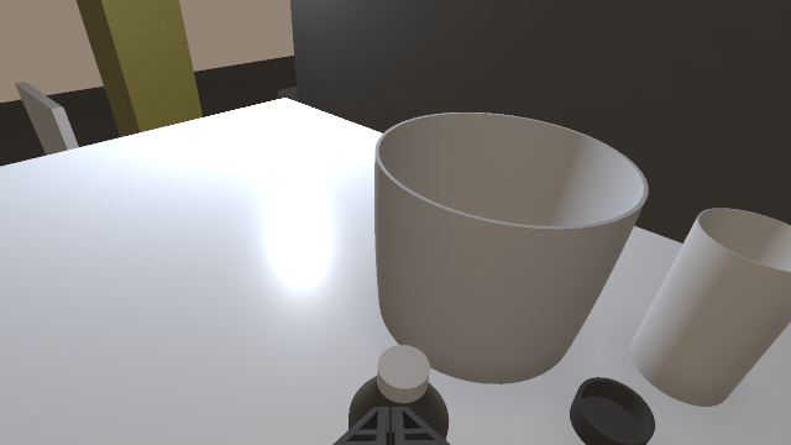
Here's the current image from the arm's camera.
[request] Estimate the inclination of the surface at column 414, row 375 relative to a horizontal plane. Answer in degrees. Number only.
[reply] 0
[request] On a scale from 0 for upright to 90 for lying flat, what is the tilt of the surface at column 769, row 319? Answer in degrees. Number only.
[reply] 1
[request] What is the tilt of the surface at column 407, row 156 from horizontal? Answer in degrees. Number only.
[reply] 89
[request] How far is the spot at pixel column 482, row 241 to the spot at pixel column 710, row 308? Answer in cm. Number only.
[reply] 21.7
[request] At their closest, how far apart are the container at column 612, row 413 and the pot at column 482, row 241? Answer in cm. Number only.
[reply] 3.3
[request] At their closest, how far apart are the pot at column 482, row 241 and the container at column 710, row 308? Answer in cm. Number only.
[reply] 4.9
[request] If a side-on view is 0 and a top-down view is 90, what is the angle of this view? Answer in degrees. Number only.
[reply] 33
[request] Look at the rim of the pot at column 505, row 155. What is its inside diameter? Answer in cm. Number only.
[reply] 24.5
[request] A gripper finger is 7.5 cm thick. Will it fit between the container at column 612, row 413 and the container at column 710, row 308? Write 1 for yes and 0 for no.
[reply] 0
